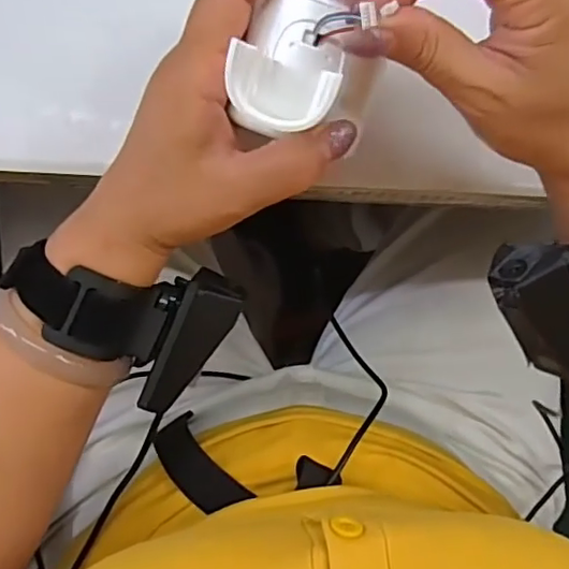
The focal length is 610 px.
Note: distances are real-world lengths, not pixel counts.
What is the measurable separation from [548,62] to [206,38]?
0.407ft

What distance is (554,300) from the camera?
24.9cm

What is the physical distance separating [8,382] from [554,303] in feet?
0.772

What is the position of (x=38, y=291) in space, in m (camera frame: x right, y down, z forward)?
(-0.105, 0.002, 0.270)

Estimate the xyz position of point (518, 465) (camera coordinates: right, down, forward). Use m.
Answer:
(0.170, 0.129, 0.444)

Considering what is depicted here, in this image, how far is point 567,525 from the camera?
48.7 centimetres

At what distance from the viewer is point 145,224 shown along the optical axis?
0.253 metres

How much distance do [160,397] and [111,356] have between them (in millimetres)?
38

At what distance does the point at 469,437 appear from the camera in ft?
1.444

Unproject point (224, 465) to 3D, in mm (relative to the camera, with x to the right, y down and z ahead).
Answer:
(-33, 101, 359)

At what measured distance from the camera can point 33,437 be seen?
281mm

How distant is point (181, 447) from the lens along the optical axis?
36.9cm

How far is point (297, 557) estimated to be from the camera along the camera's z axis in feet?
0.762

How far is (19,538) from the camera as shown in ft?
0.944

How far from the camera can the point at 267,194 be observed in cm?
23.2
